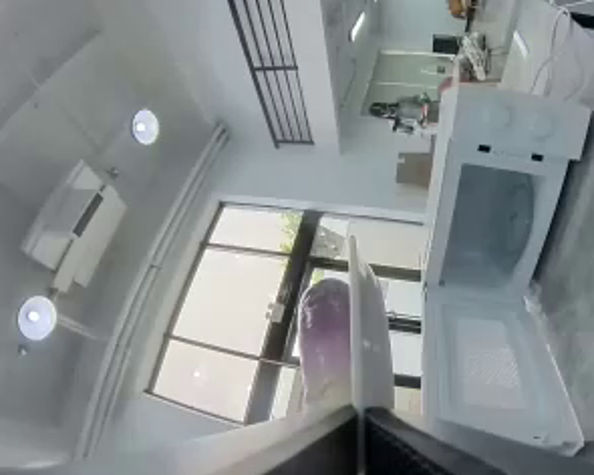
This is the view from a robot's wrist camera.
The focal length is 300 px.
What's the distance from my viewpoint to point 500,447? Answer in a sentence.
Seen from the camera, point 500,447 lies at a depth of 0.06 metres.
Camera distance of point 250,226? Answer in a sentence.
The range from the camera to point 250,226 is 5.13 metres.
Say how far point 250,226 is from point 111,387. Answer in a sentence.
Measured point to point, point 250,226 and point 111,387 are 3.14 metres apart.
Guess how far point 415,160 is from the lens. Answer in a sentence.
Relative to the camera, point 415,160 sits at a depth of 4.39 metres.
